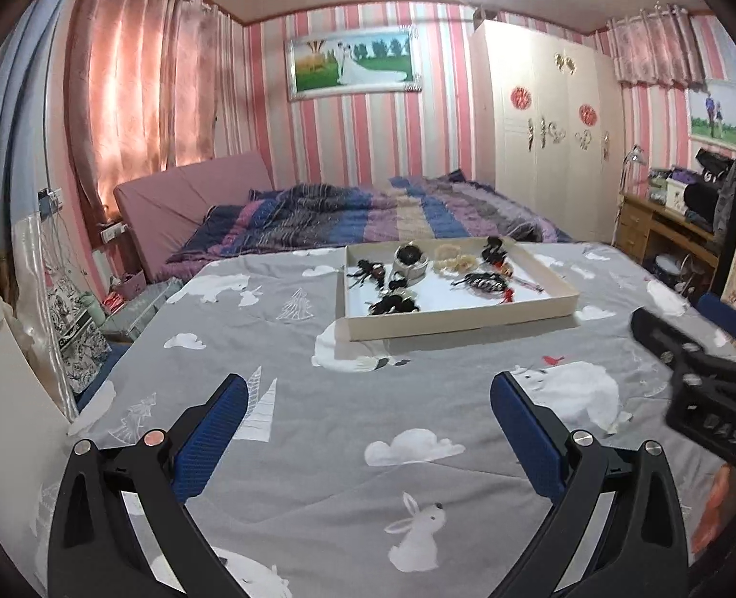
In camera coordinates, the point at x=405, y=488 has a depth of 19 centimetres.
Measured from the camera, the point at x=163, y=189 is 139 centimetres away.
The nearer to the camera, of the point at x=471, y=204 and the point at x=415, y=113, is the point at x=471, y=204.
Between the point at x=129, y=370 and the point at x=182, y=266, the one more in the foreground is the point at x=129, y=370.
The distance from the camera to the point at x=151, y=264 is 127 centimetres.
